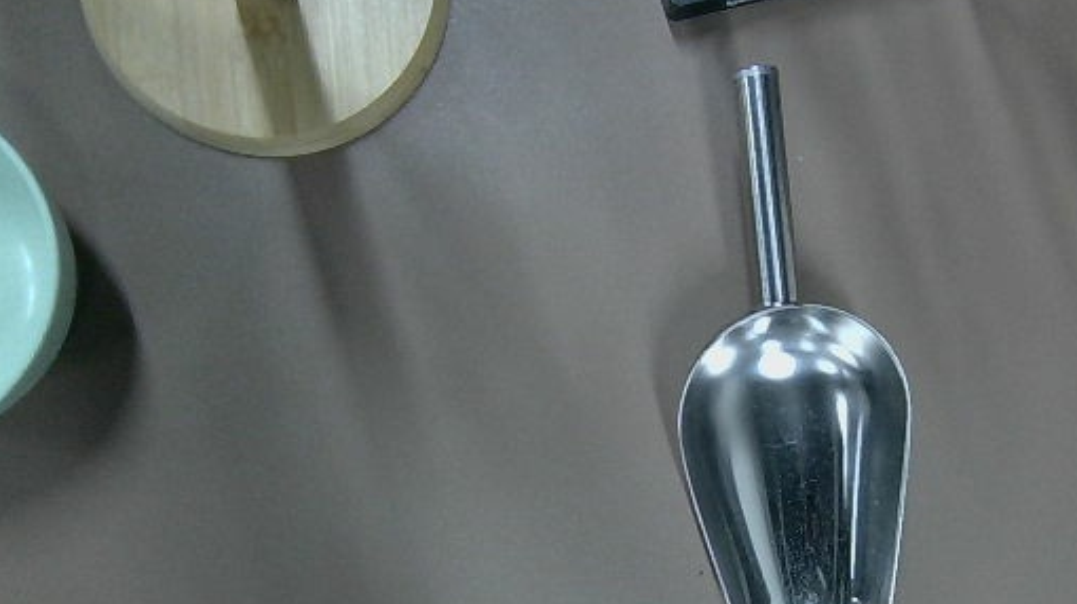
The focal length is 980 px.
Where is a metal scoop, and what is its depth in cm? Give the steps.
Position in the image: (792, 408)
Edge pixels: (706, 351), (892, 351)
Apparent size = 892 - 706 = 186 px
True size ≈ 7.6 cm
Distance from the camera = focal length × true size / apparent size = 980 × 7.6 / 186 = 40.0 cm
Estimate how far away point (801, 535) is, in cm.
41.4
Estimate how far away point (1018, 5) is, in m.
0.45
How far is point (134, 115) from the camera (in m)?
0.41
